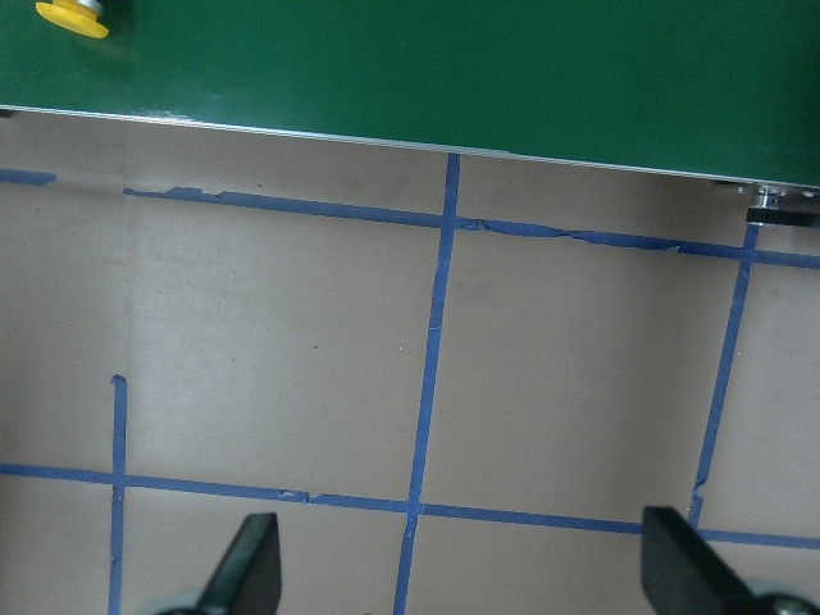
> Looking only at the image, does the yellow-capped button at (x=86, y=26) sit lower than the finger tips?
No.
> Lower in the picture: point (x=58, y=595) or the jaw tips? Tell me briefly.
In the picture, point (x=58, y=595) appears lower than the jaw tips.
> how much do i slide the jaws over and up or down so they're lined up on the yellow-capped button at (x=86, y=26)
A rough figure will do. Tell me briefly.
Move the gripper 21 centimetres left and 20 centimetres up.
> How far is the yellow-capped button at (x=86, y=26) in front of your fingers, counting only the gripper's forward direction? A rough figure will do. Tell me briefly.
22 centimetres or so.
